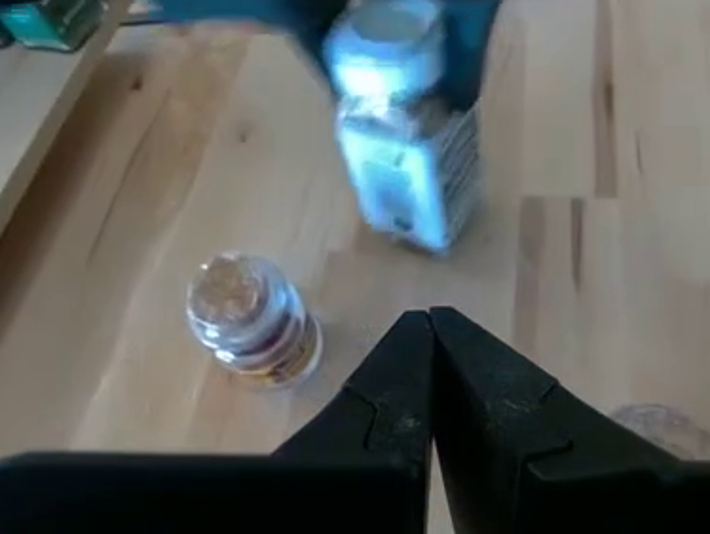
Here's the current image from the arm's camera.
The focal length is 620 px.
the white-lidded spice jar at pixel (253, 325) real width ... 3.9 cm.
